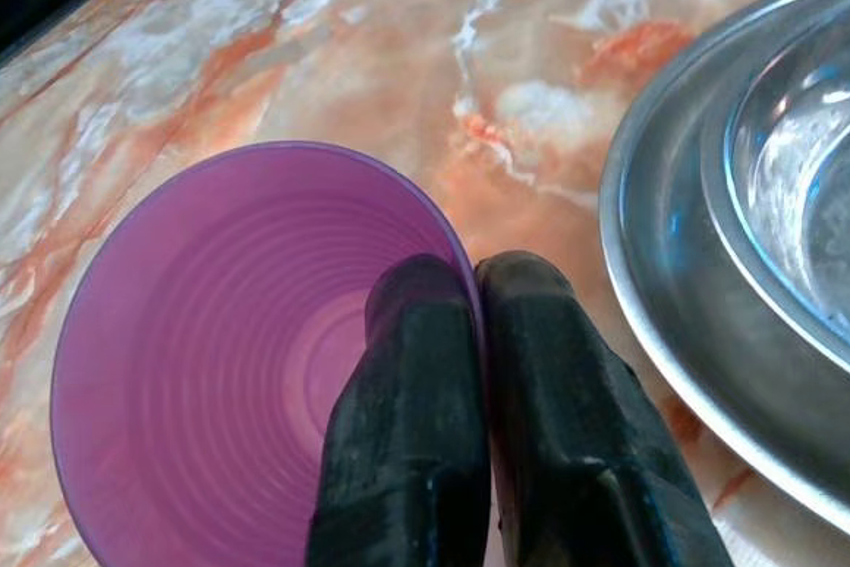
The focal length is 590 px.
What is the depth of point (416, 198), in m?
0.108
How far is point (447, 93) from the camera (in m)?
0.261
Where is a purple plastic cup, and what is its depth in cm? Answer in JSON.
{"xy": [213, 339], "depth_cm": 13.7}
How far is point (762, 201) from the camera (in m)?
0.153
